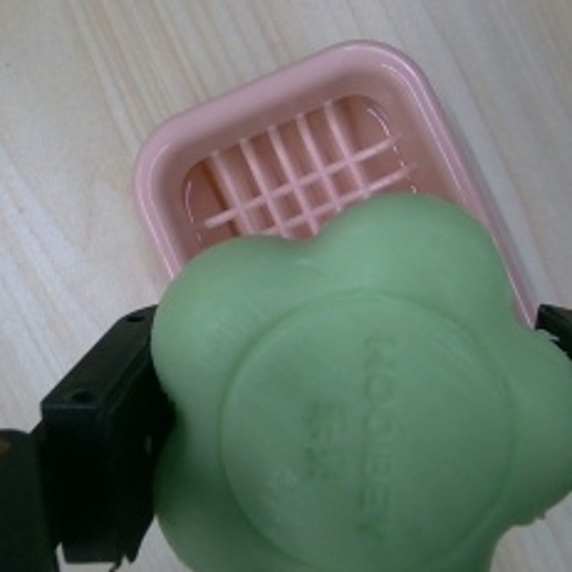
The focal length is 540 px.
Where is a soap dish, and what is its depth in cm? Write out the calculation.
Pixel: (325, 137)
Edge pixels: (136, 170), (454, 142)
Span in pixels = √((454 − 136)² + (170 − 142)²) = 319 px
Real span ≈ 8.4 cm
Depth = focal length × real span ÷ span in pixels = 540 × 8.4 ÷ 319 = 14.2 cm
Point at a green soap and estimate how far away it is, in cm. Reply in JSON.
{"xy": [382, 437], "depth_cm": 6.5}
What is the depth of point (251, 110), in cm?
14.3
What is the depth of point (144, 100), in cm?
17.5
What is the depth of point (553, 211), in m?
0.174
